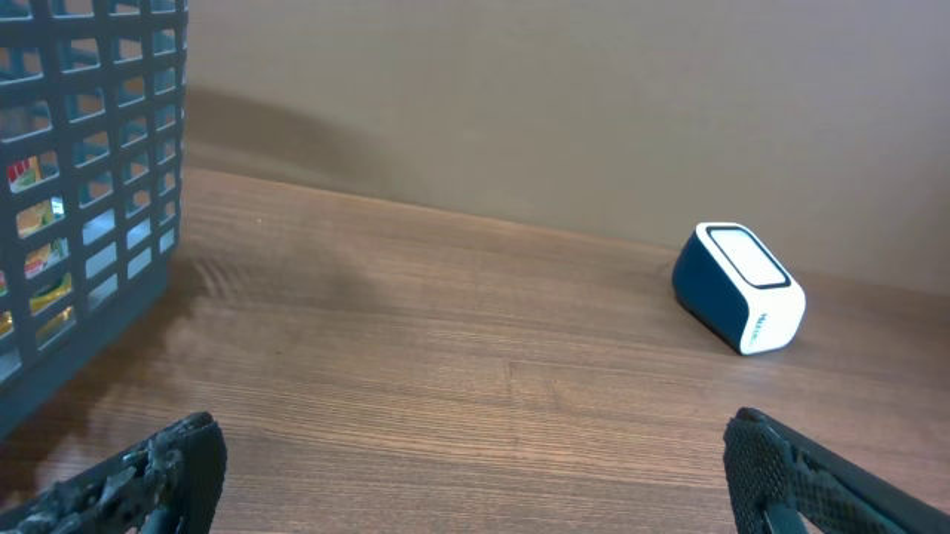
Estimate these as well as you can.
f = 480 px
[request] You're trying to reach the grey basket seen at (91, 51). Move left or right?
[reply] Left
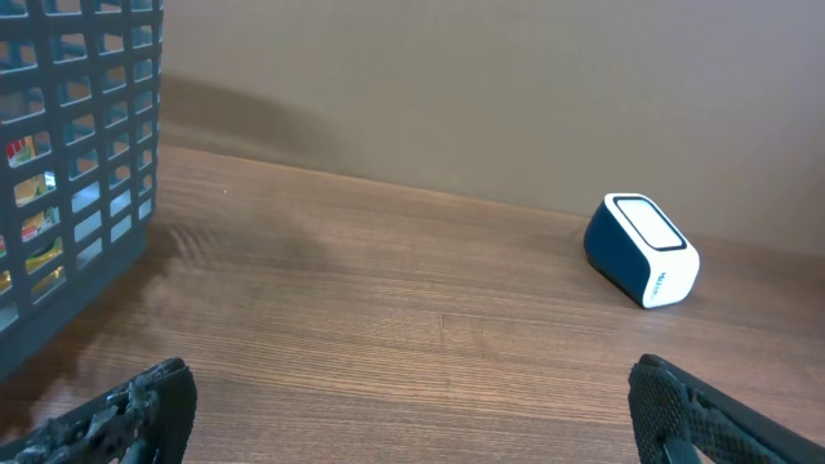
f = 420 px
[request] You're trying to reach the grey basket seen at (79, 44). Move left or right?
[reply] Left
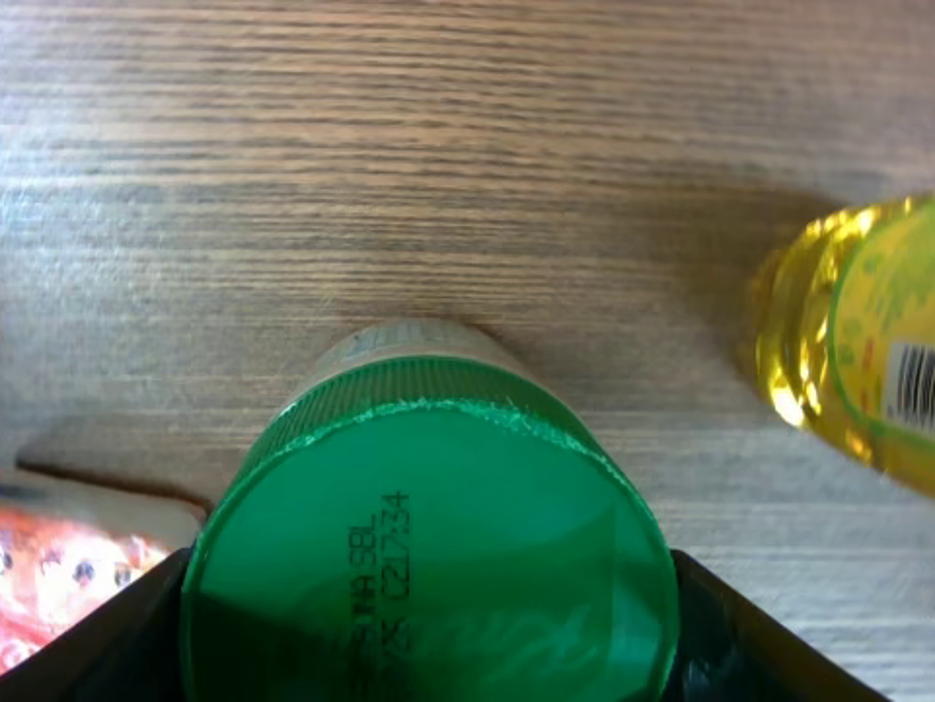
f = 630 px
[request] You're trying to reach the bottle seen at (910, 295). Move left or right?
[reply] Right
